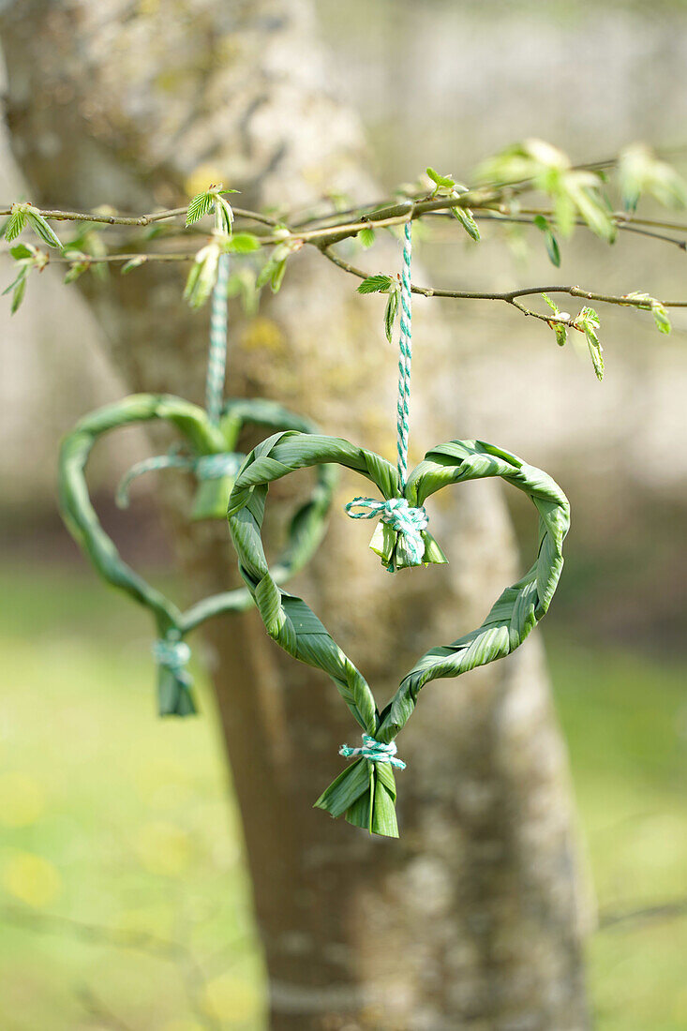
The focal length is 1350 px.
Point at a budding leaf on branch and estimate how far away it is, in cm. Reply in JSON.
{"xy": [555, 185], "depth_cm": 44.3}
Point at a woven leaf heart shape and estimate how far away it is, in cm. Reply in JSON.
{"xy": [440, 661], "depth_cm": 50.9}
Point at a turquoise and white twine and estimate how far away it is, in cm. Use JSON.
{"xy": [401, 506], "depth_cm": 50.3}
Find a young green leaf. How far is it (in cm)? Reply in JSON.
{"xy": [592, 338], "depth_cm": 50.3}
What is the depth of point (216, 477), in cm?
67.2
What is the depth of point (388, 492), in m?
0.508
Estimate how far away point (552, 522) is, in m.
0.507
